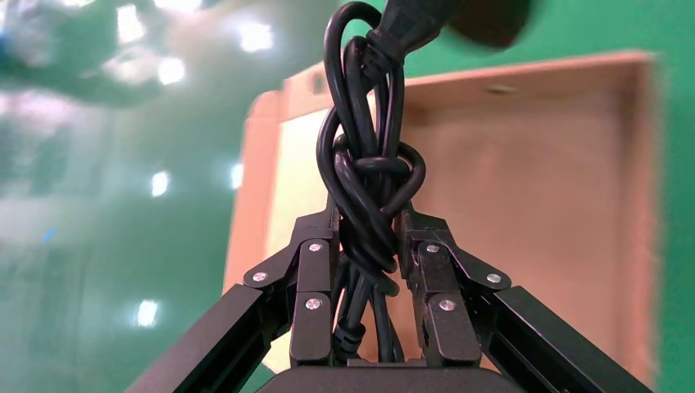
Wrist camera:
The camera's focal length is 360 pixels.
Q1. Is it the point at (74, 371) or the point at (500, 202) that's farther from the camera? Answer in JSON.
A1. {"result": "point at (74, 371)"}

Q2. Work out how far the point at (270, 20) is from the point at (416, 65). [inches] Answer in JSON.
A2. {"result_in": 9.5}

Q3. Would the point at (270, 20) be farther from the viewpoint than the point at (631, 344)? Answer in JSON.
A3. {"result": true}

